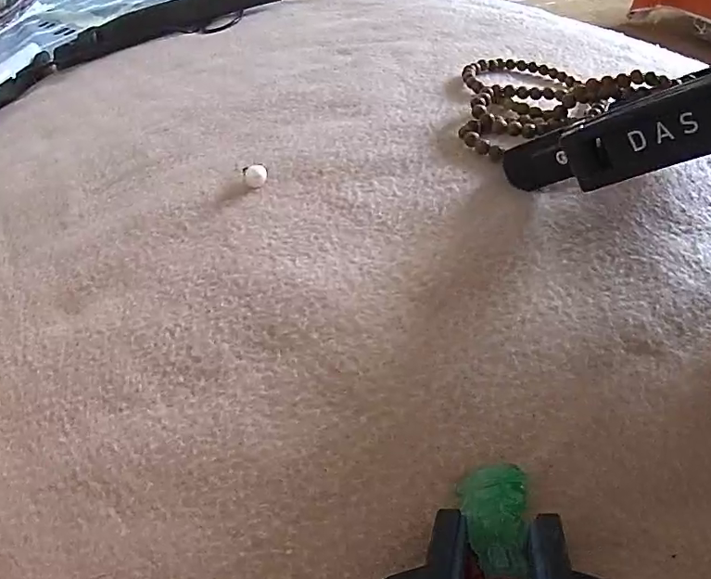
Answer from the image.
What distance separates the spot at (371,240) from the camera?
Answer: 19.4cm
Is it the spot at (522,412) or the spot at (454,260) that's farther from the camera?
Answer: The spot at (454,260)
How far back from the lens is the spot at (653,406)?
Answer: 13.3cm
